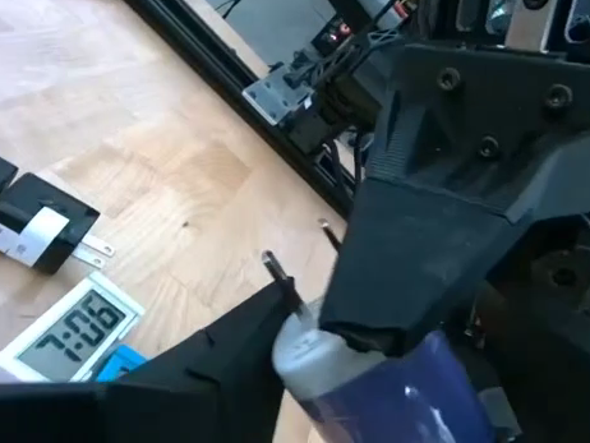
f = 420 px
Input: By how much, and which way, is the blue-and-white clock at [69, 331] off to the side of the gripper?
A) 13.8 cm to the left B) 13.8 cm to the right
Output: A)
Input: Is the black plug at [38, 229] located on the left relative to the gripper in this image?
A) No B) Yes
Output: B)
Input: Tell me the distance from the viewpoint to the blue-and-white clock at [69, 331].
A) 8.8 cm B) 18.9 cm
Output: B)
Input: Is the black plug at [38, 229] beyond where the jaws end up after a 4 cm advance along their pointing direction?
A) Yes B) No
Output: A)
